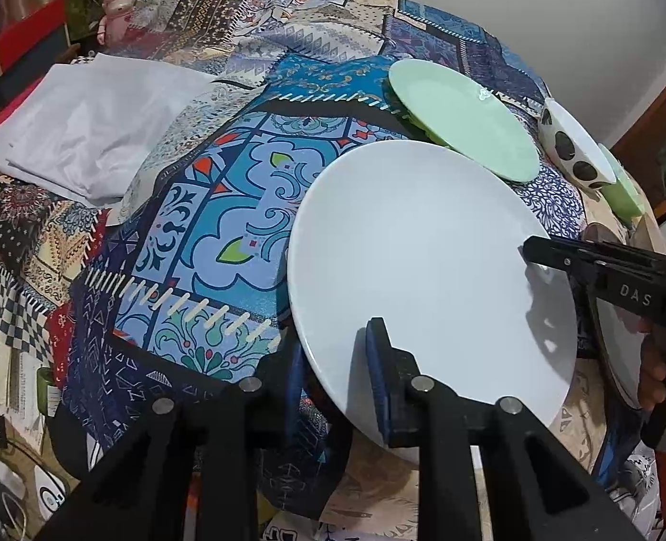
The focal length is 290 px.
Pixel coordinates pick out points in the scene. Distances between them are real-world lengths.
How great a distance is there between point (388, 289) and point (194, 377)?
101 mm

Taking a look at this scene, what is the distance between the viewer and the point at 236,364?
11.8 centimetres

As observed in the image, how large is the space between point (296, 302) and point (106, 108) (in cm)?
48.3

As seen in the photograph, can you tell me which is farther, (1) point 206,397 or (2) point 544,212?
(2) point 544,212

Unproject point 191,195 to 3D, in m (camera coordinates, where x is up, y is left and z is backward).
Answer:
(0.043, 0.083, -0.154)

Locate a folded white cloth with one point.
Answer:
[85, 117]

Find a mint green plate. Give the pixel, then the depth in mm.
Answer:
(462, 117), 255 mm

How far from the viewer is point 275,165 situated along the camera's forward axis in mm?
176

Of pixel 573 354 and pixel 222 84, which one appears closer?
pixel 573 354

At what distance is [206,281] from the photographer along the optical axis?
0.433ft

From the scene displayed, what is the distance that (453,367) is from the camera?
0.441 feet

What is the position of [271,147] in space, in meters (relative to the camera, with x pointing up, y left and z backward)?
(0.084, 0.043, -0.187)

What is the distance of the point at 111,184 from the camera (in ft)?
0.998

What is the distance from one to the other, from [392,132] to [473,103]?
17.0 cm

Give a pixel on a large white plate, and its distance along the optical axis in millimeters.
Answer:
(423, 261), 157 millimeters

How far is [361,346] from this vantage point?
0.398ft

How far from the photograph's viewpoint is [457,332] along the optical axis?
14.6 centimetres

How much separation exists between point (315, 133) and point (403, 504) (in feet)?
0.775

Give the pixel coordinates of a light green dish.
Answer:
[625,190]

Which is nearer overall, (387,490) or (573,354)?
(387,490)

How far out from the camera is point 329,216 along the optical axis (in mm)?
138
